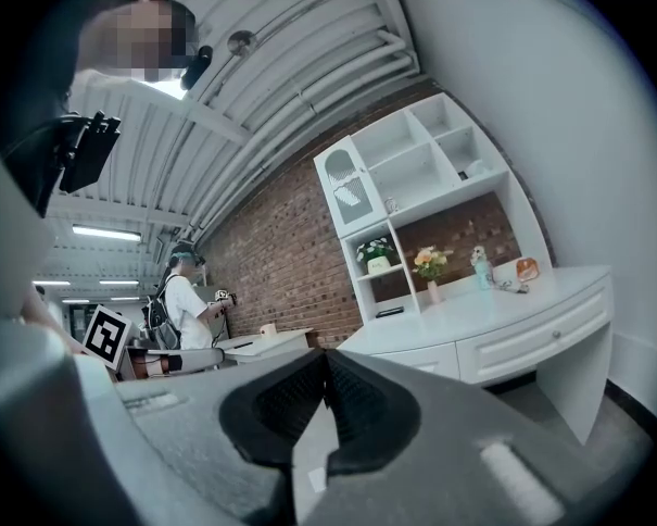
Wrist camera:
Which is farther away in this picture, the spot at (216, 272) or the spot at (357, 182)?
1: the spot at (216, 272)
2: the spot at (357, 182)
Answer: 1: the spot at (216, 272)
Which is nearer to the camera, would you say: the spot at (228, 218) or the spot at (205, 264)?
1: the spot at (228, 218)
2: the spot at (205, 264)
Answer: 1: the spot at (228, 218)
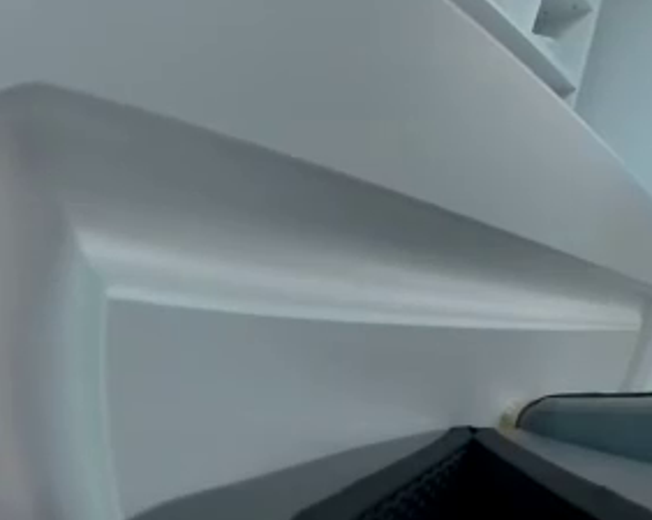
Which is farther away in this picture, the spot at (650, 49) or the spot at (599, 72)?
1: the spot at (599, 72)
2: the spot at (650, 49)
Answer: 1: the spot at (599, 72)
